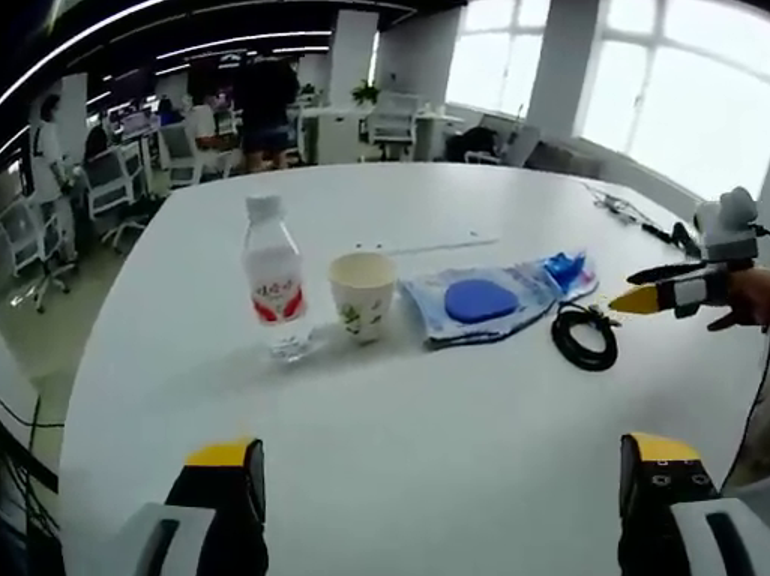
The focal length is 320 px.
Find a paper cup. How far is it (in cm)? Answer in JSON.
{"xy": [362, 275], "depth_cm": 34.2}
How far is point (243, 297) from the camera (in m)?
0.38
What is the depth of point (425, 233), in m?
0.59
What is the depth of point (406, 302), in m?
0.42
